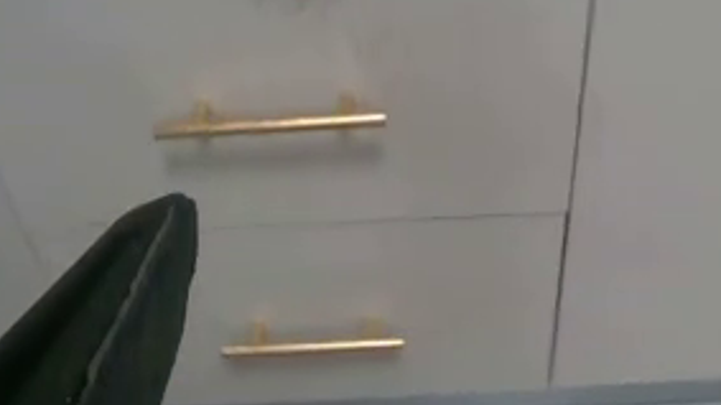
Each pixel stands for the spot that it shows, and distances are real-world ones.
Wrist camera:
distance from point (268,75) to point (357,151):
3.4 inches
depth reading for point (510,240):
26.3 inches
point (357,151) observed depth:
23.7 inches
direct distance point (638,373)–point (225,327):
15.8 inches
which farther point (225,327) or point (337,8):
point (225,327)
